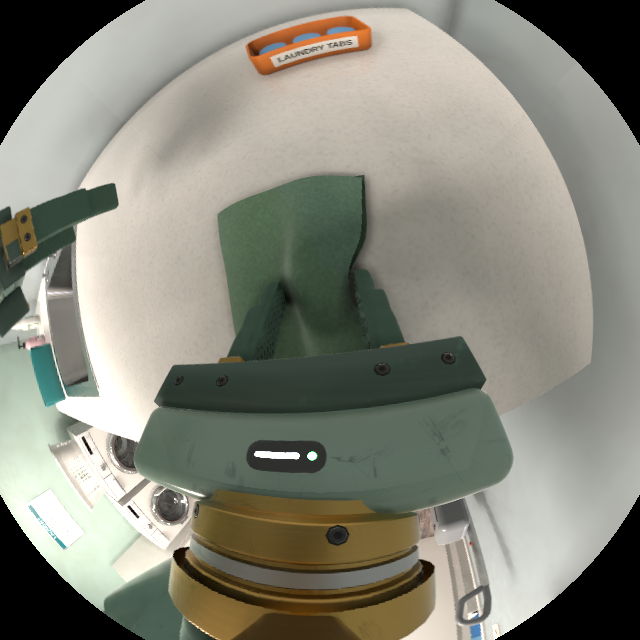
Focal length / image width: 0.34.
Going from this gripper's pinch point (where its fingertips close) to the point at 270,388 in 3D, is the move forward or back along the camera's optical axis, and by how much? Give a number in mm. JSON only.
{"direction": "back", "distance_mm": 91}

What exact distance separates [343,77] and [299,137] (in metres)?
0.100

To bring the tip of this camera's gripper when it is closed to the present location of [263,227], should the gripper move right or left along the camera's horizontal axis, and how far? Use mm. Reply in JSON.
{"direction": "left", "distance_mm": 41}

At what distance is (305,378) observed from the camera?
62mm

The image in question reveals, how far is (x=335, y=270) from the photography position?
0.138m

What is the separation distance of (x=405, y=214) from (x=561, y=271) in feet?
0.559

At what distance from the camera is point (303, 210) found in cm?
13.5

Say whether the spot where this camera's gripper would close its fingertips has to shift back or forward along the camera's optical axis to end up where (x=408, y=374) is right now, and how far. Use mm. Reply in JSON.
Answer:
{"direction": "back", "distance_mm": 95}

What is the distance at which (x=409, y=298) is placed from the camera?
14.8 centimetres

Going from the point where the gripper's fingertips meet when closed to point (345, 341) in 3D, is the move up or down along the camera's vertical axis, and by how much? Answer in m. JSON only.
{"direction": "down", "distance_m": 0.036}

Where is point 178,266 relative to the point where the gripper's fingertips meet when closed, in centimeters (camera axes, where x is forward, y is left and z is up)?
(3.1, 13.9, 3.1)

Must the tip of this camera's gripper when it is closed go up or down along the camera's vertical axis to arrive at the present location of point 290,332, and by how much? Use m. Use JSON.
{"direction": "down", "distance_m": 0.032}

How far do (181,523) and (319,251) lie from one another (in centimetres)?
250.6

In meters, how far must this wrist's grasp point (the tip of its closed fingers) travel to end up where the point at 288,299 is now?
0.023

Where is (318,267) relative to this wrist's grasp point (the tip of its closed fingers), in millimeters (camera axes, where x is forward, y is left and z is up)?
(-17, 0, 10)

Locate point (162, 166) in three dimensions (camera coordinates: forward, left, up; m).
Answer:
(0.173, 0.193, 0.189)

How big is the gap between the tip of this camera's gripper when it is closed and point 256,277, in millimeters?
48

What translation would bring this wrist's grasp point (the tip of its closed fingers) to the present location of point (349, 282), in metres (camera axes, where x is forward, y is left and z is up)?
(0.004, -0.022, 0.004)

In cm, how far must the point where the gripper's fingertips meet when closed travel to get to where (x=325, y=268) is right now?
1.9

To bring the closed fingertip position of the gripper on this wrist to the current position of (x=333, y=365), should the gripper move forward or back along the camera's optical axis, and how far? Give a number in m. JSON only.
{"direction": "back", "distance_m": 0.087}
